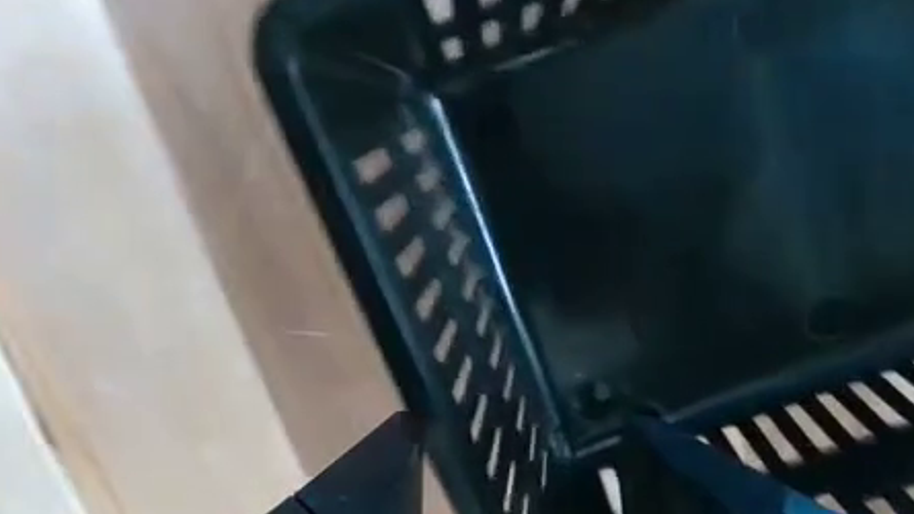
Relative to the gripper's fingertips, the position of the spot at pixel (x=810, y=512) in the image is lower.
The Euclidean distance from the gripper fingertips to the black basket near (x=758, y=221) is 7.2 cm.
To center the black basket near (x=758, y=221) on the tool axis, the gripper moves 5.2 cm to the right and 2.6 cm up.
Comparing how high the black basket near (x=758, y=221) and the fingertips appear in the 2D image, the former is higher.
